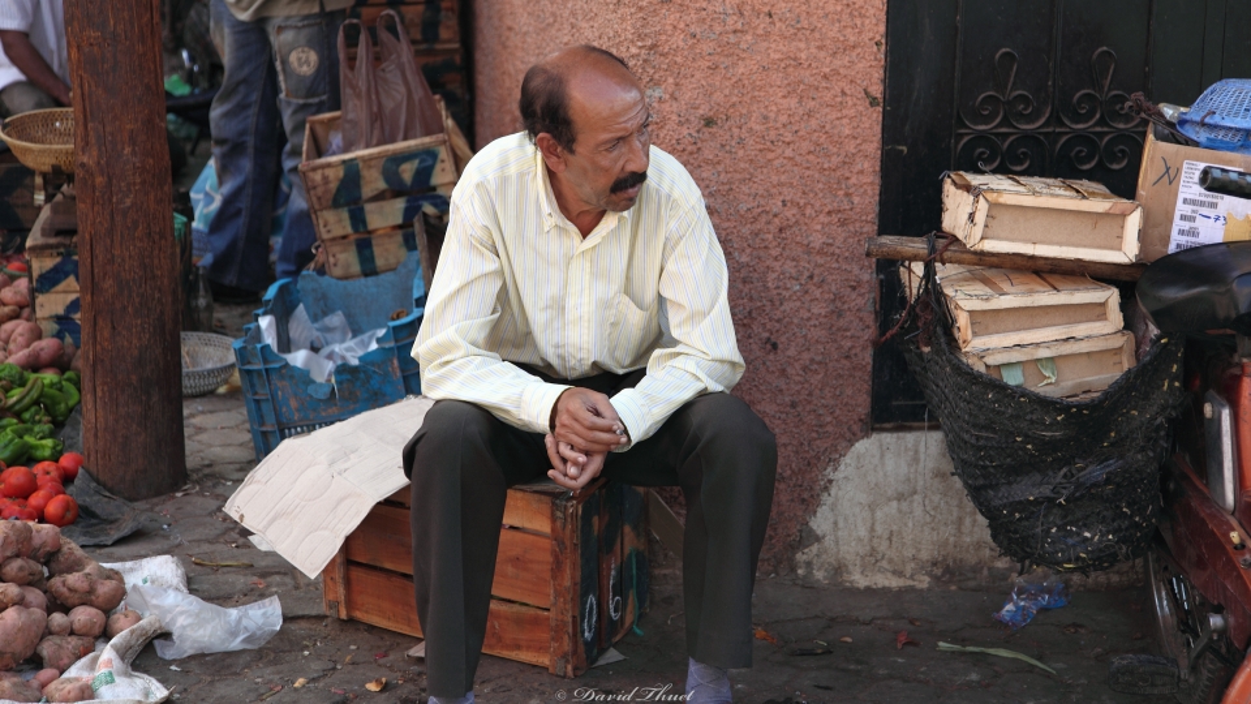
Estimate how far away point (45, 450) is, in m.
4.070
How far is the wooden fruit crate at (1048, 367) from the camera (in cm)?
252.9
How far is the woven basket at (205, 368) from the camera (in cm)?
512.9
